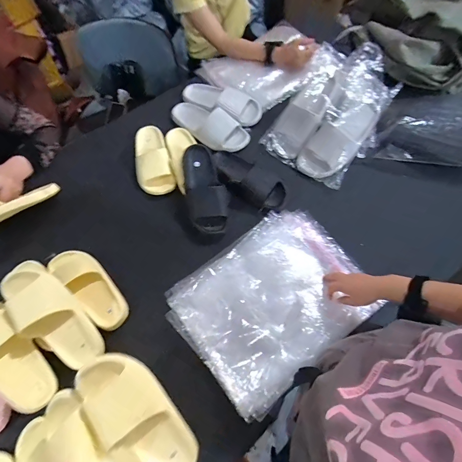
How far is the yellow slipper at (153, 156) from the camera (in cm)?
85.3
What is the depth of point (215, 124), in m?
0.860
